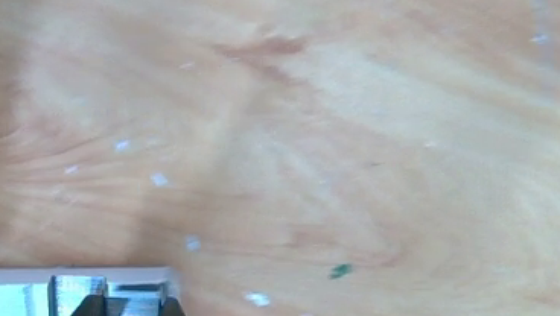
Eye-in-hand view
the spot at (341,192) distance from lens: 19.0 centimeters
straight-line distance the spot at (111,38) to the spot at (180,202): 4.9 centimeters
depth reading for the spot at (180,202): 18.5 centimeters
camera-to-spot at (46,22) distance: 16.8 centimeters
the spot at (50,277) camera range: 17.9 centimeters
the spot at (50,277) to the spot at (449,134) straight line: 11.8 centimeters
